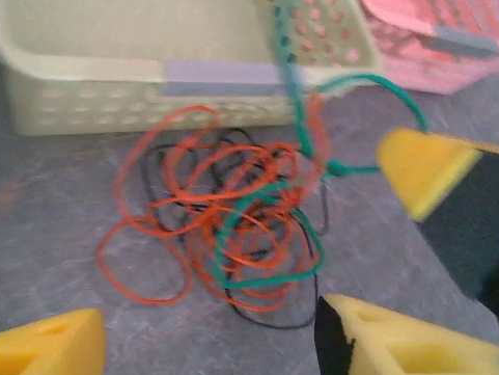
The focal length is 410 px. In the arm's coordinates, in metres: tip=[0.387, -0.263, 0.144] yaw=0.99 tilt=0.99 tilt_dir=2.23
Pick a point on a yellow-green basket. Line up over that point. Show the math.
Yellow-green basket: pixel (85, 92)
Where the gripper would land: (94, 343)
Offset right in the image ≈ -0.026 m
Offset up in the image ≈ 0.102 m
Image right, in the arm's axes = (cos(yaw), sin(yaw)) = (cos(0.99), sin(0.99)) = (0.549, 0.836)
Image up, in the arm's axes = (-sin(yaw), cos(yaw)) = (-0.836, 0.549)
Move = offset right × image right + offset up × image up = -0.026 × (0.549, 0.836) + 0.102 × (-0.836, 0.549) = (-0.100, 0.034) m
Goal = tip + move = (0.387, -0.263) + (-0.100, 0.034) = (0.287, -0.229) m
Distance to move = √((-0.100)² + 0.034²) = 0.106 m
Lined up before moving (within 0.02 m)? 0.106 ≥ 0.02, so no
